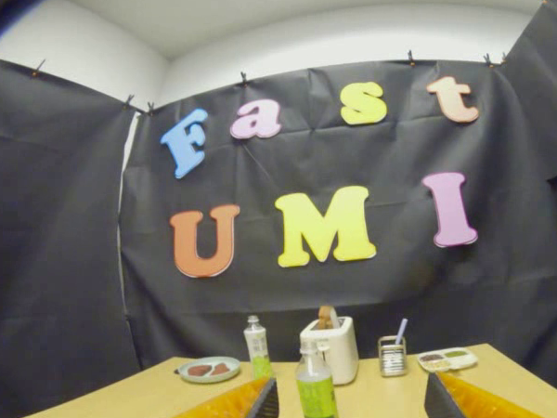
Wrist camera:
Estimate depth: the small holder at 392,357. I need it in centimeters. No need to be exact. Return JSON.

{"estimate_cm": 60}

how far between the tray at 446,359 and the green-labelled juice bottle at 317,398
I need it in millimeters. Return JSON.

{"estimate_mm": 436}

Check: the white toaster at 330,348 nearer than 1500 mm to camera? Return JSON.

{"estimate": true}

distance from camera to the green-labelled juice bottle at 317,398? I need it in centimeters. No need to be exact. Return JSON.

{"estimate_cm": 37}

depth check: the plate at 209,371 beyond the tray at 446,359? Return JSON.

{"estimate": true}

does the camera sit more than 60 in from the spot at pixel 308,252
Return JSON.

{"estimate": false}

